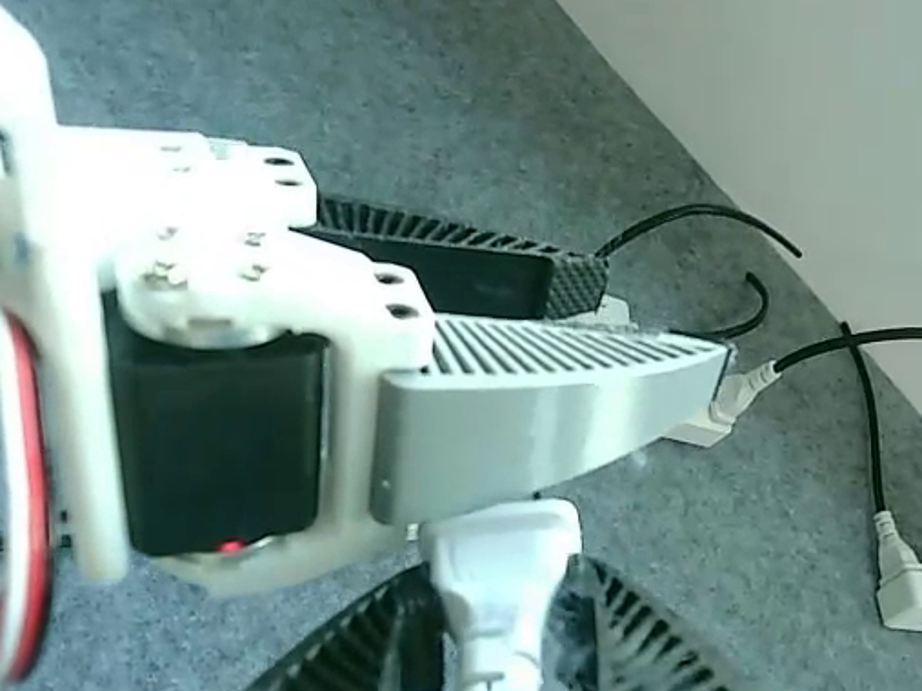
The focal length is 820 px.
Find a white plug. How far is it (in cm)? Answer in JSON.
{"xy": [704, 430], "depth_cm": 39.7}
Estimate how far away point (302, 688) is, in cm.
9.3
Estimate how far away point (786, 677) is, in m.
0.378
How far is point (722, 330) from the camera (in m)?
0.463
